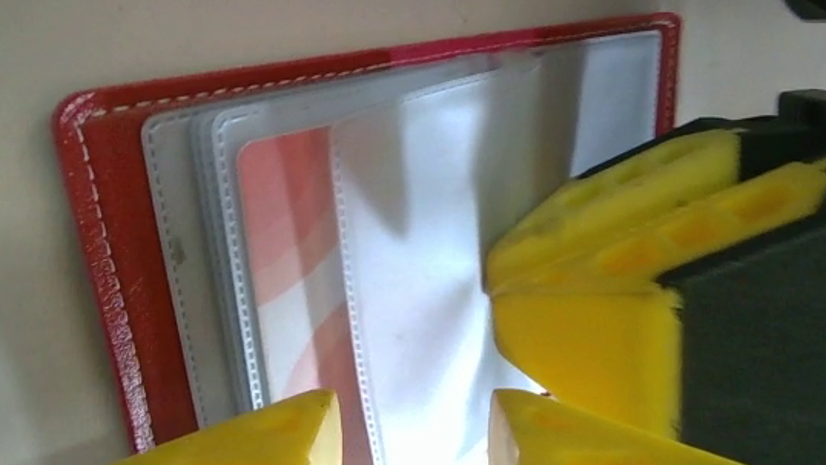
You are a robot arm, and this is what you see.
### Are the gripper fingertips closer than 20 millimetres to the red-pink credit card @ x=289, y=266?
No.

